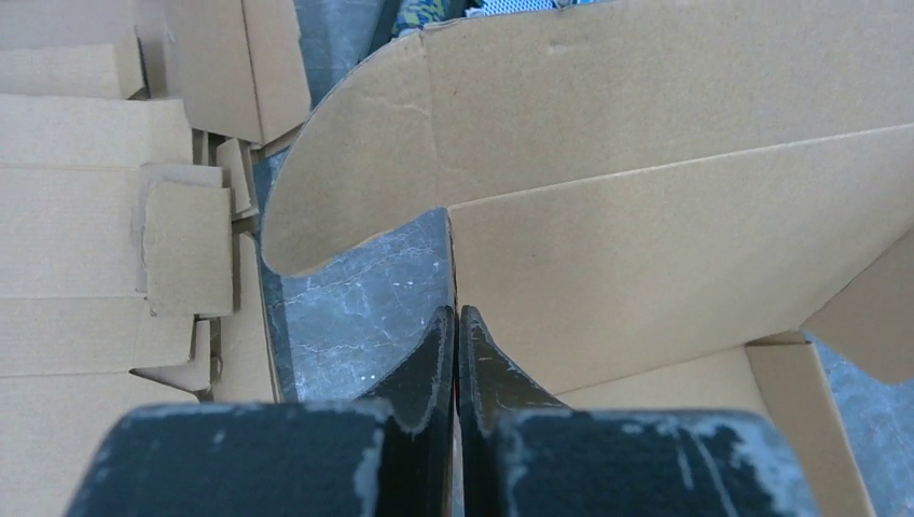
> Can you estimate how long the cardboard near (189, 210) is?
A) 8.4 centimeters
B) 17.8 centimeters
A
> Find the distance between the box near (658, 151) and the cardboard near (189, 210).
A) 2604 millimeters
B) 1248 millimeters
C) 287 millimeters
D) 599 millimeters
C
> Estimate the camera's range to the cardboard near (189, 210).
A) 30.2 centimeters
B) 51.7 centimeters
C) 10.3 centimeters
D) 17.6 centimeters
A
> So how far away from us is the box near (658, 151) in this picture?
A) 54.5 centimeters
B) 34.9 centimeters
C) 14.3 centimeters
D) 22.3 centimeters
C
